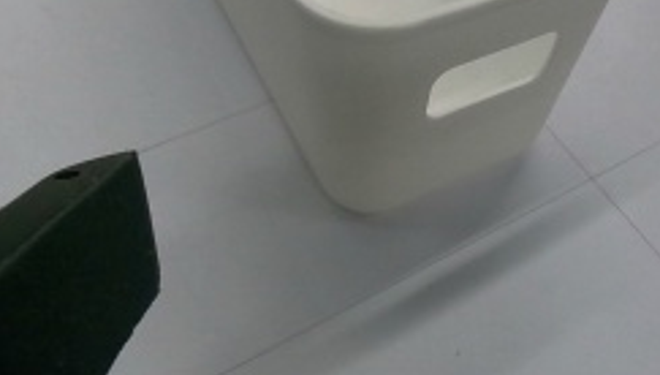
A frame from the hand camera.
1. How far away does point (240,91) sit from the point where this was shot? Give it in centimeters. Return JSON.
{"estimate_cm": 24.5}
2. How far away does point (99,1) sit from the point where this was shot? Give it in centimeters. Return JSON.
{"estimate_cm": 27.6}
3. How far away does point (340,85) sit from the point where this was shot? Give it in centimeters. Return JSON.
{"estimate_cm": 14.7}
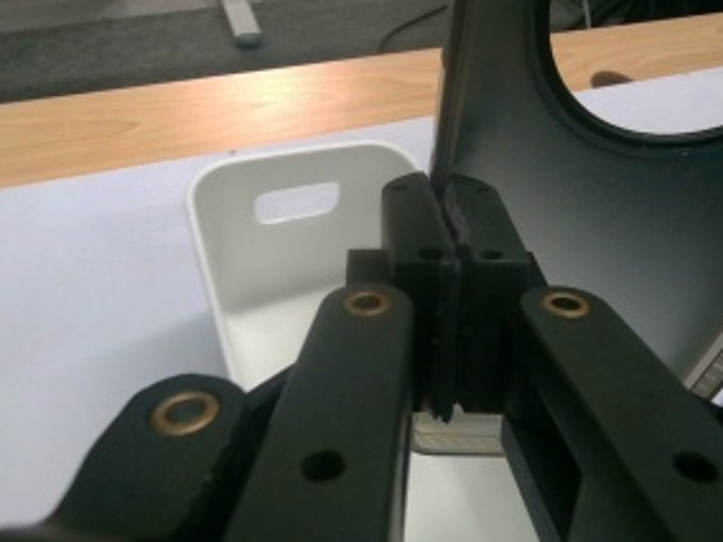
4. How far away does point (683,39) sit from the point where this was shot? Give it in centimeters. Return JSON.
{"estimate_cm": 54.4}
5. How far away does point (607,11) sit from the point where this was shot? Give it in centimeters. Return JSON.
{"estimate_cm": 139.7}
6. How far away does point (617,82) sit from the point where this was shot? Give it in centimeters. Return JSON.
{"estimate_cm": 48.7}
